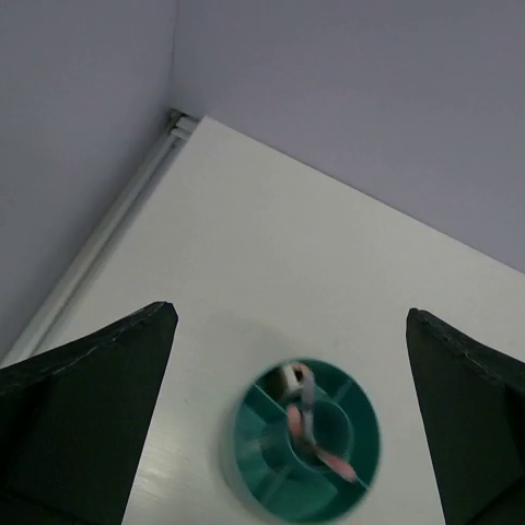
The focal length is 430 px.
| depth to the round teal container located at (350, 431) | 39.0 cm |
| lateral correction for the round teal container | 4.7 cm to the right |
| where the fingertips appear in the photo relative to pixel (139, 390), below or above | above |
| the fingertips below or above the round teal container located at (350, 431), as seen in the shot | above |
